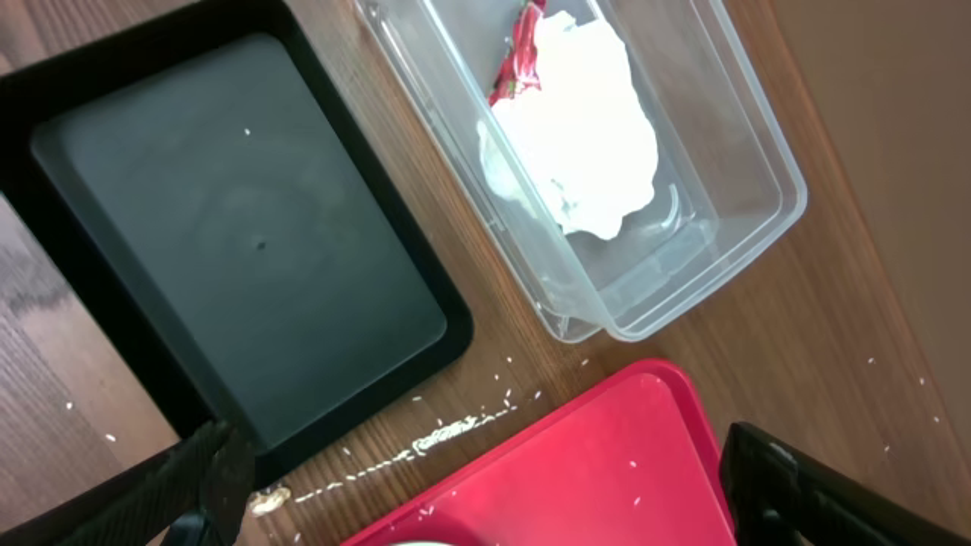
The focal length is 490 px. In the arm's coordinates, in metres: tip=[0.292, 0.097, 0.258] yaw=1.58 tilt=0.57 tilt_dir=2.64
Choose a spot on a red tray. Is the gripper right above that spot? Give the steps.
Red tray: at (601, 478)
Spot straight below the gripper: (371, 334)
Offset right in the picture ≈ 0.188 m
Offset up in the picture ≈ -0.122 m
Picture right, in the arm's axes = (cos(yaw), sin(yaw)) = (cos(1.58), sin(1.58)) = (-0.009, 1.000)
Picture up, in the arm's axes = (-sin(yaw), cos(yaw)) = (-1.000, -0.009)
Move = offset right × picture right + offset up × picture up = 0.188 × (-0.009, 1.000) + (-0.122) × (-1.000, -0.009) = (0.120, 0.189) m
Target = tip + move = (0.292, 0.097) + (0.120, 0.189) = (0.412, 0.286) m
Distance to move = √(0.120² + 0.189²) = 0.224 m
Lined up (within 0.02 m)? 0.224 ≥ 0.02, so no
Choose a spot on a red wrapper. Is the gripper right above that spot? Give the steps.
Red wrapper: at (518, 78)
Spot straight below the gripper: (371, 334)
Offset right in the picture ≈ 0.100 m
Offset up in the picture ≈ 0.188 m
Picture right, in the arm's axes = (cos(yaw), sin(yaw)) = (cos(1.58), sin(1.58)) = (-0.009, 1.000)
Picture up, in the arm's axes = (-sin(yaw), cos(yaw)) = (-1.000, -0.009)
Move = offset right × picture right + offset up × picture up = 0.100 × (-0.009, 1.000) + 0.188 × (-1.000, -0.009) = (-0.189, 0.098) m
Target = tip + move = (0.292, 0.097) + (-0.189, 0.098) = (0.103, 0.195) m
Distance to move = √((-0.189)² + 0.098²) = 0.213 m
Lined up (within 0.02 m)? 0.213 ≥ 0.02, so no
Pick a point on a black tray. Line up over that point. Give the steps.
Black tray: at (197, 187)
Spot straight below the gripper: (371, 334)
Offset right in the picture ≈ -0.113 m
Offset up in the picture ≈ 0.098 m
Picture right, in the arm's axes = (cos(yaw), sin(yaw)) = (cos(1.58), sin(1.58)) = (-0.009, 1.000)
Picture up, in the arm's axes = (-sin(yaw), cos(yaw)) = (-1.000, -0.009)
Move = offset right × picture right + offset up × picture up = -0.113 × (-0.009, 1.000) + 0.098 × (-1.000, -0.009) = (-0.097, -0.114) m
Target = tip + move = (0.292, 0.097) + (-0.097, -0.114) = (0.195, -0.017) m
Distance to move = √((-0.097)² + (-0.114)²) = 0.150 m
Lined up to begin with (within 0.02 m)? 0.150 ≥ 0.02, so no
